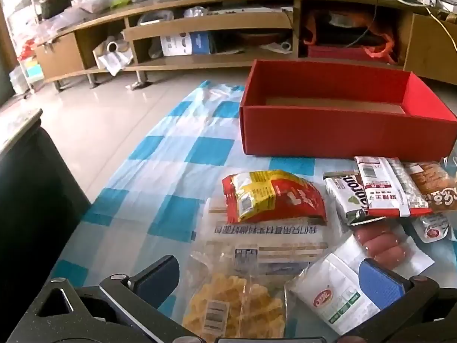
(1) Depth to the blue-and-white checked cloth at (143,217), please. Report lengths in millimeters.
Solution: 275mm.
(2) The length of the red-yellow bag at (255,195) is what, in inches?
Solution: 3.6in.
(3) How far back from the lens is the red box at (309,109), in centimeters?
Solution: 28.6cm.
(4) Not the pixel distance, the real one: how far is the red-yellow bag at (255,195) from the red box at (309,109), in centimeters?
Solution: 11.6cm.
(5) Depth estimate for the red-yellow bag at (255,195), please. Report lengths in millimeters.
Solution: 241mm.
